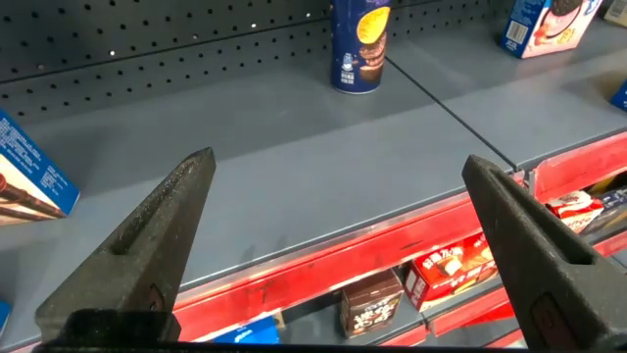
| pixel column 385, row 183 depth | 29.7 cm |
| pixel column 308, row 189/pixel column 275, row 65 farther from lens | Pixel column 275, row 65 |
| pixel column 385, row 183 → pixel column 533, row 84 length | 26.2 cm |
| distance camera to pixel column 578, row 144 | 33.4 cm |
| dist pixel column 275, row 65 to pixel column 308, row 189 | 22.3 cm |
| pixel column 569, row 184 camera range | 35.0 cm |
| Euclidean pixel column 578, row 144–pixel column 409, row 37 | 26.2 cm |
